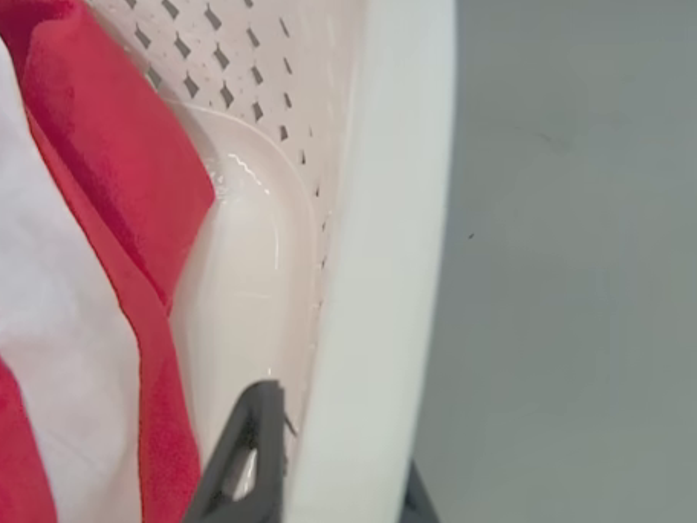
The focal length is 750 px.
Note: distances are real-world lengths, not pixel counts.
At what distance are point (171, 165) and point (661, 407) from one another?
14.0cm

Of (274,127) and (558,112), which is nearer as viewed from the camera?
(274,127)

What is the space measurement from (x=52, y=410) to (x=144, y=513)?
0.034m

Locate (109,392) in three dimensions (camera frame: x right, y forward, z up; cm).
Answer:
(-5.7, 17.3, -3.1)

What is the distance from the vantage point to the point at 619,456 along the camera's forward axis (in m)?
0.198

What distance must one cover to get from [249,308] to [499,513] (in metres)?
0.083

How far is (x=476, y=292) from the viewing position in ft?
0.701

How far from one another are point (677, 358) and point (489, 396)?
5.0 centimetres

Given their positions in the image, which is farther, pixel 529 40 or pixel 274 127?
pixel 529 40

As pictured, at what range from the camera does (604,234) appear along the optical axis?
0.694 feet

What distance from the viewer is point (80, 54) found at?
16.6 cm

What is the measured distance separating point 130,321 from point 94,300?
0.036 feet

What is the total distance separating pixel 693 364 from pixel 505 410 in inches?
1.96

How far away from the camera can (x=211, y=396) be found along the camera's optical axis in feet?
0.622

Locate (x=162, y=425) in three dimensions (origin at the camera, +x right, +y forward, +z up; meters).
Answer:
(-0.046, 0.183, -0.041)

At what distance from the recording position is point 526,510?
0.195m

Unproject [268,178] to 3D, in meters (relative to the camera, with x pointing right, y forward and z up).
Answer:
(-0.021, 0.194, 0.021)

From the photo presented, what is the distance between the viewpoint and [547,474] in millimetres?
198

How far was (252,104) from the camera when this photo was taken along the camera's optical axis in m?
0.178

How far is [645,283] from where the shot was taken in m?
0.208
